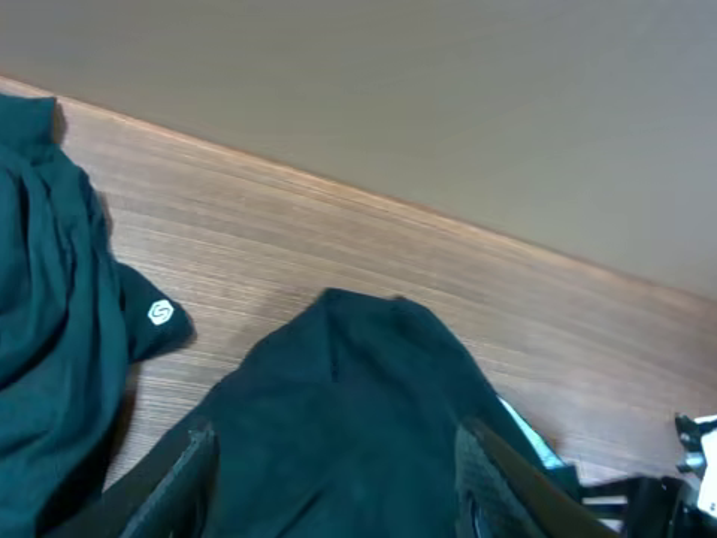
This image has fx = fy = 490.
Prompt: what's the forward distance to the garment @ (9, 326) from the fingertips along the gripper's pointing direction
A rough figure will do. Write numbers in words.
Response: One hundred seventy-seven millimetres.

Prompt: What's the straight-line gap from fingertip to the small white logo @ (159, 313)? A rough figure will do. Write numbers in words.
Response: Three hundred eleven millimetres.

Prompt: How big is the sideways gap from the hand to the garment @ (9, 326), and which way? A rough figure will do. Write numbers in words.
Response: Left two hundred two millimetres.

